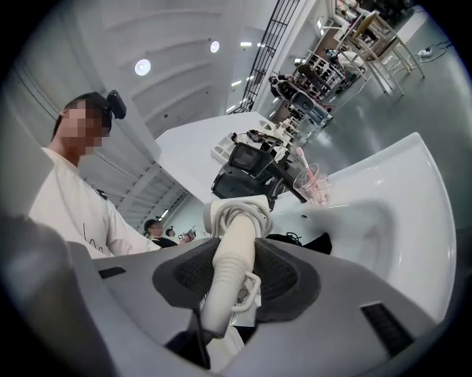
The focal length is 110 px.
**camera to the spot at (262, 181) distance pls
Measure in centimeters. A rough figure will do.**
around 162 centimeters

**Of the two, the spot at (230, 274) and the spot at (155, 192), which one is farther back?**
the spot at (155, 192)

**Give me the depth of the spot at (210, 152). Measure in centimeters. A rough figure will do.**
around 310 centimeters

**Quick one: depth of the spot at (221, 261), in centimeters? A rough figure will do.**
around 8 centimeters

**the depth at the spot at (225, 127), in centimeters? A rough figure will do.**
around 351 centimeters

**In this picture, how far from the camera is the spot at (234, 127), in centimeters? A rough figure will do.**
around 359 centimeters

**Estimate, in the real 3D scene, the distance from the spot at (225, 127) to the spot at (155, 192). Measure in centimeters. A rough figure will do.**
around 315 centimeters

